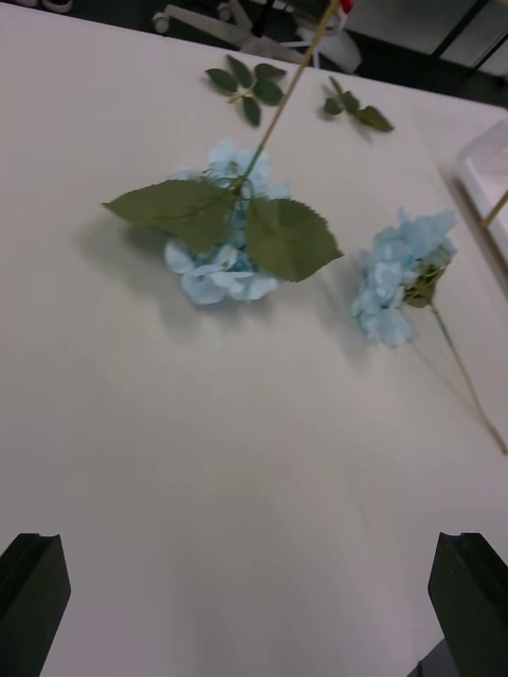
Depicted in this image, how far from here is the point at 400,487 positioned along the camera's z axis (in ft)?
1.362

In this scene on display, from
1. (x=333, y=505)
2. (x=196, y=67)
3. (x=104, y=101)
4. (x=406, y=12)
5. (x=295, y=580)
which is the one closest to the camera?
(x=295, y=580)

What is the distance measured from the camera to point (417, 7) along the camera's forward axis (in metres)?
2.338

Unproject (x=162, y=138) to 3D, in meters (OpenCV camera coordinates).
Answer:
(-0.097, -0.219, 0.450)

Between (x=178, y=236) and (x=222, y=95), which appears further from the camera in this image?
(x=222, y=95)

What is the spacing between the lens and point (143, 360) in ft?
1.135

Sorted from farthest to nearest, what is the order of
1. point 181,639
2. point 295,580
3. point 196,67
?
point 196,67 > point 295,580 > point 181,639

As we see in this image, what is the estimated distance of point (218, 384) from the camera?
36.8 centimetres

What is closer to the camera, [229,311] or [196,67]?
[229,311]

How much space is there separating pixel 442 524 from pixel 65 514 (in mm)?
359

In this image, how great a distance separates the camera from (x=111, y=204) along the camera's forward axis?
1.132 ft

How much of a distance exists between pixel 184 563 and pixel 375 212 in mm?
490

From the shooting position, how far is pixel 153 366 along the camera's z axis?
13.71 inches

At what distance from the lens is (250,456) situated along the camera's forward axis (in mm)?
356

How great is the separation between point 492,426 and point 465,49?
3359 millimetres

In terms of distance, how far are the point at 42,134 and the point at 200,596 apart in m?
0.419

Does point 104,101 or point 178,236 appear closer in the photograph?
point 178,236

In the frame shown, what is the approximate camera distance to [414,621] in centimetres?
36.6

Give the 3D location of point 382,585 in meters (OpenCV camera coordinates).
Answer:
(0.116, 0.220, 0.366)

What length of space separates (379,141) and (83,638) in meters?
0.709

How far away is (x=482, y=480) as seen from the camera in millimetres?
471

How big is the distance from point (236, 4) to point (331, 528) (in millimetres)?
2182

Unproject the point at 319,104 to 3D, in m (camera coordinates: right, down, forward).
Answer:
(0.101, -0.351, 0.615)
